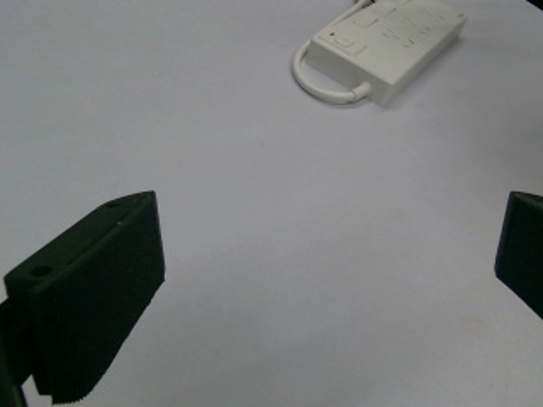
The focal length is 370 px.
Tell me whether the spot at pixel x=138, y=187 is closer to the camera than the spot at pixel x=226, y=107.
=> Yes.
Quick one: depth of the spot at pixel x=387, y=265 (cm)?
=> 21.4 centimetres.
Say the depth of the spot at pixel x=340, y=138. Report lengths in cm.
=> 27.9 centimetres.
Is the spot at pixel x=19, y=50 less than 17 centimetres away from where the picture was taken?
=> No.
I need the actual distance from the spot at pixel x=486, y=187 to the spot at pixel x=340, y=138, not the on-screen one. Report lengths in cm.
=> 11.9 centimetres.
